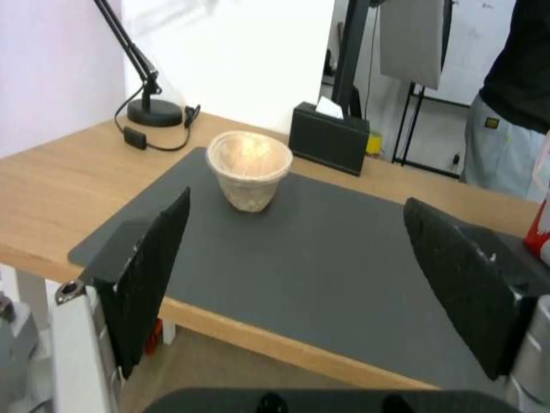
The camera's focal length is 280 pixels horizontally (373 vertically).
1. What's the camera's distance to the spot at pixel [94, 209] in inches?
16.7
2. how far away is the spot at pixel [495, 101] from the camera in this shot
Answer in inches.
45.4
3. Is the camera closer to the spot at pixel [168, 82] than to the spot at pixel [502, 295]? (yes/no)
No
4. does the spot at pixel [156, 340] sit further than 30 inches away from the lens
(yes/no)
Yes
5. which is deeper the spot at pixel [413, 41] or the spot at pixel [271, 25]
spot at pixel [413, 41]
